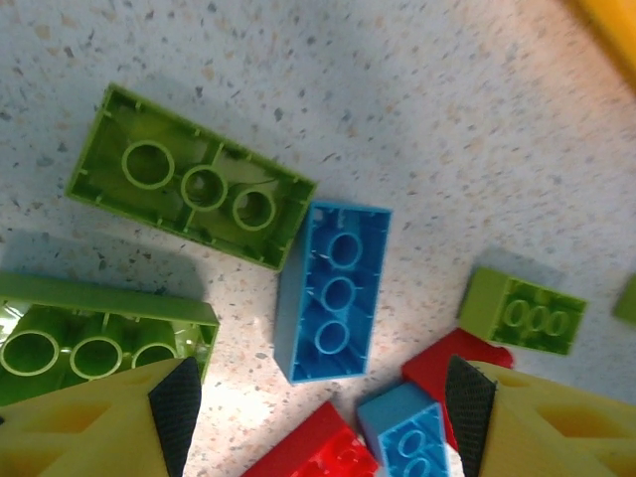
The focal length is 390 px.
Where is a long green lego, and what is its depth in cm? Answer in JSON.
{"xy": [151, 166], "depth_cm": 11.1}
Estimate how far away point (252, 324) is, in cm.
14.9
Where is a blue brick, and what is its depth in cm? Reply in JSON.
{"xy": [330, 277], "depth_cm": 13.5}
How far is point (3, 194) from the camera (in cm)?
11.0
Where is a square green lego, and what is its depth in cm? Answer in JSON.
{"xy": [507, 310], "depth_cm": 17.6}
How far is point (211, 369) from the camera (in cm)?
14.6
